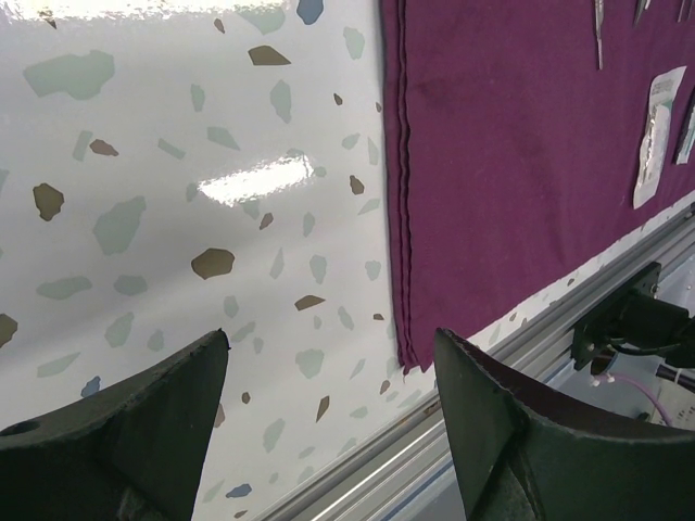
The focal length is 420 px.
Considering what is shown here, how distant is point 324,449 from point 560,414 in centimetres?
22.7

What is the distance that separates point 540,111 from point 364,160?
0.497 feet

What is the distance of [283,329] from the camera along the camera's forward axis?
0.22 metres

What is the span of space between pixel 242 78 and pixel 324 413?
19.3 cm

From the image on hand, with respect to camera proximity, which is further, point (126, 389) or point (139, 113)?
point (139, 113)

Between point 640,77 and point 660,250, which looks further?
point 660,250

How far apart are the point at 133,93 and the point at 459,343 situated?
0.456ft

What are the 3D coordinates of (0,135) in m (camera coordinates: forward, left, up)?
(0.130, 0.110, 0.040)

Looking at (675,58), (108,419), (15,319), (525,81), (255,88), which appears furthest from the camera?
(675,58)

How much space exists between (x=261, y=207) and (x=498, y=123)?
16.5 centimetres

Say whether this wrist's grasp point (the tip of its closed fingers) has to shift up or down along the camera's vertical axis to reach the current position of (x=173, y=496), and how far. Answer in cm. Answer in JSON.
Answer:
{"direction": "down", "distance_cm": 3.1}

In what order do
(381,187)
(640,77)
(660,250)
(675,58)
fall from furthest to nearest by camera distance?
(660,250) → (675,58) → (640,77) → (381,187)

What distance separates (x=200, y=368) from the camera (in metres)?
0.12

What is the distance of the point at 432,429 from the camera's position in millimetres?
349

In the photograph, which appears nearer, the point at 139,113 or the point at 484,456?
the point at 484,456

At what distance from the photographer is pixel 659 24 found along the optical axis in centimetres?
35.7

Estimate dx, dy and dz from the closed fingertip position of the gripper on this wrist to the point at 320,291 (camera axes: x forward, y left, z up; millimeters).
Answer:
(80, 10, 10)

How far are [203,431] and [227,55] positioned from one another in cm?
13.5

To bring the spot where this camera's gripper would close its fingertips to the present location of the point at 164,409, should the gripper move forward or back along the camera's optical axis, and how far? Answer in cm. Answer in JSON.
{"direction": "back", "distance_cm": 5.2}

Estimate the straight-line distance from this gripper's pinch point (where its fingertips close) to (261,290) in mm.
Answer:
69

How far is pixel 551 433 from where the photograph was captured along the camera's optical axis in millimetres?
65

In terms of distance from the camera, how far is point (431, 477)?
368 millimetres

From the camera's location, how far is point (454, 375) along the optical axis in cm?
12.0

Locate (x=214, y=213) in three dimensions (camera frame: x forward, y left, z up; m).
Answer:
(0.179, 0.059, 0.022)

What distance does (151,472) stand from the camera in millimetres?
89

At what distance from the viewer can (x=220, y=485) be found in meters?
0.23

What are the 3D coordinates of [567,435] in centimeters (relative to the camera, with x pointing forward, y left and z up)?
(6.1, -3.1, -2.5)
